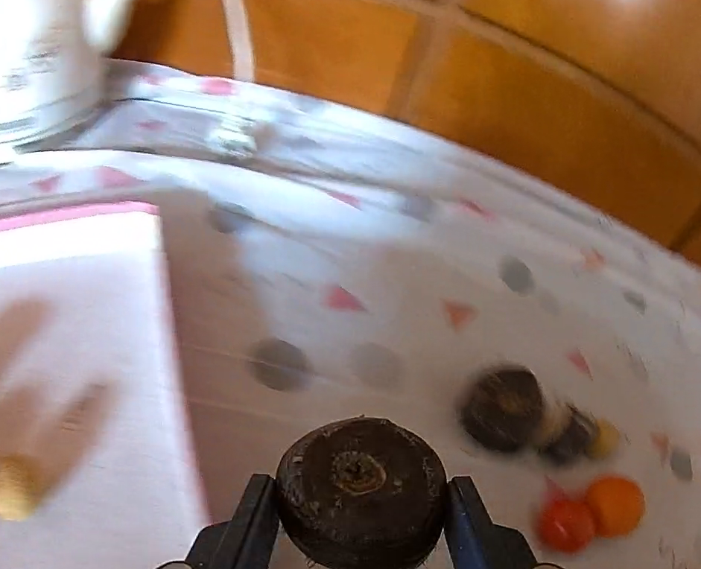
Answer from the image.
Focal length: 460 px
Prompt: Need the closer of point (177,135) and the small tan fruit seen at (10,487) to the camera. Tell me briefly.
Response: The small tan fruit seen at (10,487) is closest.

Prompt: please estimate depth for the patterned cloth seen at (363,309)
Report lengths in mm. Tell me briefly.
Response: It's about 272 mm away.

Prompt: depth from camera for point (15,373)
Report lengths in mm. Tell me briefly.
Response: Roughly 174 mm.

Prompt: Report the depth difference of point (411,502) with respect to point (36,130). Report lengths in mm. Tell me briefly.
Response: That's about -210 mm.

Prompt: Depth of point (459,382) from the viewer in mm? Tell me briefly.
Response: Around 256 mm.

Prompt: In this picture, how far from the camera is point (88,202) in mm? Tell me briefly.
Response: About 264 mm from the camera.

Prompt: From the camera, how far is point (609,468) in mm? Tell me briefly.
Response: 241 mm from the camera.

